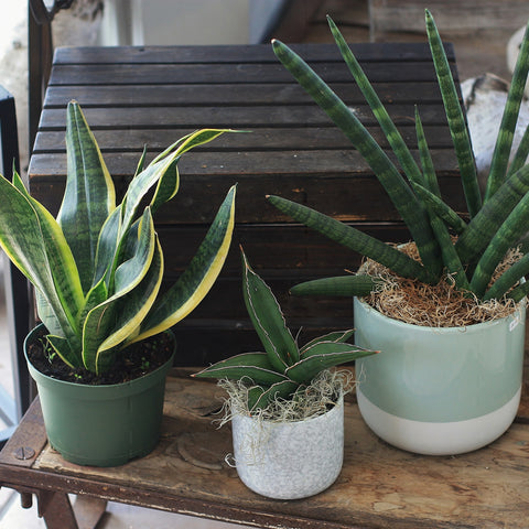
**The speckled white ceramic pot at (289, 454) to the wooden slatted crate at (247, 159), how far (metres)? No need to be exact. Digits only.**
0.36

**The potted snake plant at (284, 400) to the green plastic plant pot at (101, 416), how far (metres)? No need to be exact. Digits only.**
0.18

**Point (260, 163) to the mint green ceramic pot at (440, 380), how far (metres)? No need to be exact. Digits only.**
0.33

